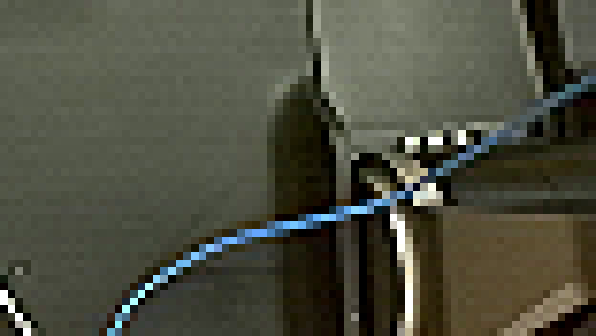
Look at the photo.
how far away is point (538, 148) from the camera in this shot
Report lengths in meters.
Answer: 0.418 meters.
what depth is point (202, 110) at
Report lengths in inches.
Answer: 16.6 inches.
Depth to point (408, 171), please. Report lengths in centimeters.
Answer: 37.1 centimeters.
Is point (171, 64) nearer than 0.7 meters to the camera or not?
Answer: Yes.
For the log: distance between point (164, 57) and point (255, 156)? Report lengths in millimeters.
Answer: 83 millimeters.
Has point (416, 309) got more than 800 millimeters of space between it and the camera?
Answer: No.
